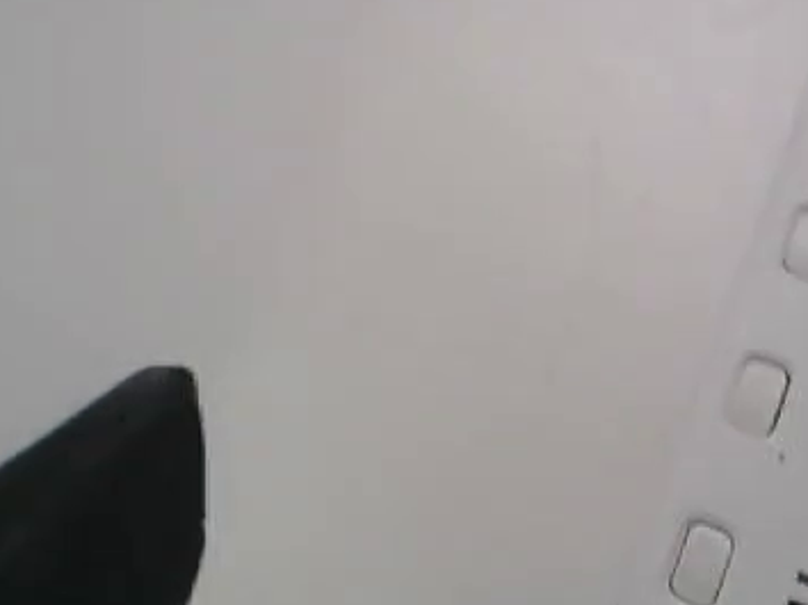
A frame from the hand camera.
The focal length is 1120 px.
[request] Which vertical direction in the image should the gripper move in to avoid contact with the switch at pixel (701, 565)?
[reply] up
[request] If the goal is alignment with the switch, is the correct sideways move for the gripper right or left?
[reply] right
[request] Would going 300 mm forward leave the gripper's fingertips short of the switch?
[reply] no
